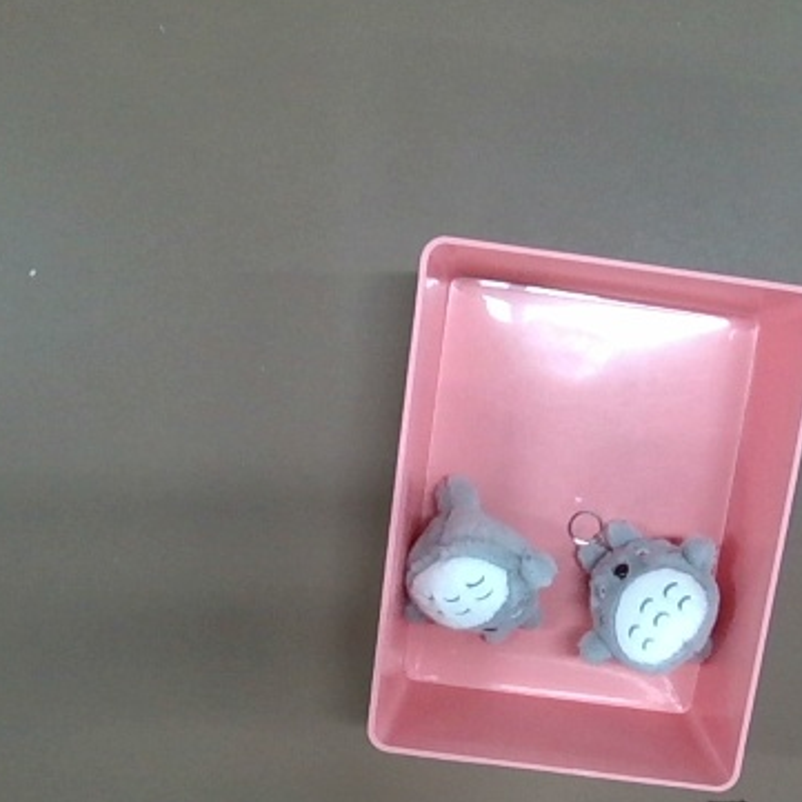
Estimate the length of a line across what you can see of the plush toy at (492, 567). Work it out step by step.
Physical size ≈ 8.8 cm
Opposite edges: (419, 542), (545, 585)
Size in pixels = sqrt((545 - 419)^2 + (585 - 542)^2) = 133 px
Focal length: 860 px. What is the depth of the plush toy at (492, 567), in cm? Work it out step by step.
Distance from the camera = focal length * physical size / size in pixels = 860 * 8.8 / 133 = 56.9 cm
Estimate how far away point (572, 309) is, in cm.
59.9
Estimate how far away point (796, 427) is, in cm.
52.1
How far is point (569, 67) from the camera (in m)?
0.569
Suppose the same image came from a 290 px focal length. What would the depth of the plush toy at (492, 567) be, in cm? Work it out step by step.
Distance from the camera = focal length * physical size / size in pixels = 290 * 8.8 / 133 = 19.2 cm
